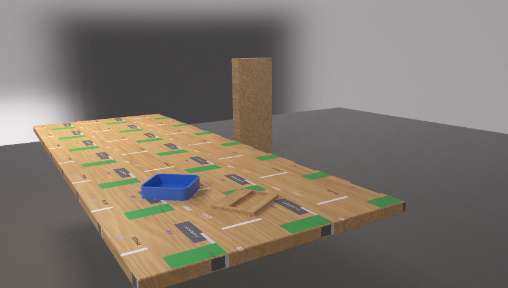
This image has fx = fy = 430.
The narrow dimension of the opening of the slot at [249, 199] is 45 millimetres.
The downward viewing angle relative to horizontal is 13 deg.
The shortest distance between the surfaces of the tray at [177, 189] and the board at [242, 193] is 85 millimetres.
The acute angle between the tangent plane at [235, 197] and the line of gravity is 89 deg.
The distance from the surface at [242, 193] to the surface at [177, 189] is 167 millimetres.
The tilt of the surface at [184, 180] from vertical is 0 deg.
